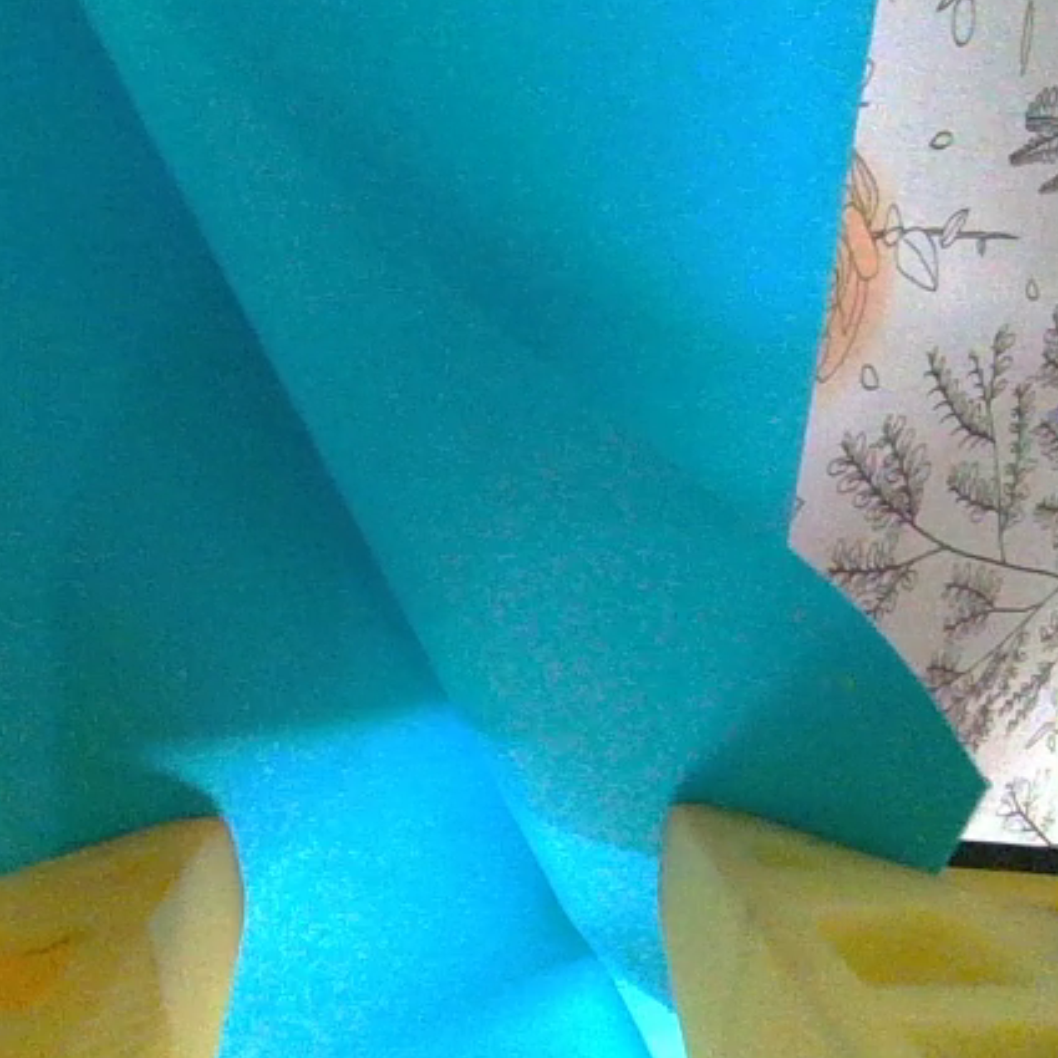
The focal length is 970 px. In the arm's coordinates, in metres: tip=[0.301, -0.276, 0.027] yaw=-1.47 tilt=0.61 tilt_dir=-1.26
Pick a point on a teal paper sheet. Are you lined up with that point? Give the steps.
Teal paper sheet: at (344, 304)
Where the gripper would land, going straight down: (422, 837)
Offset right in the picture ≈ -0.007 m
Offset up in the picture ≈ 0.053 m
Picture right, in the arm's axes = (cos(yaw), sin(yaw)) = (cos(-1.47), sin(-1.47)) = (0.101, -0.995)
Picture up, in the arm's axes = (-sin(yaw), cos(yaw)) = (0.995, 0.101)
Move = offset right × picture right + offset up × picture up = -0.007 × (0.101, -0.995) + 0.053 × (0.995, 0.101) = (0.052, 0.012) m
New position = tip + move = (0.301, -0.276) + (0.052, 0.012) = (0.353, -0.264) m
Distance to move = √(0.052² + 0.012²) = 0.053 m
Lined up (within 0.02 m)? 0.053 ≥ 0.02, so no
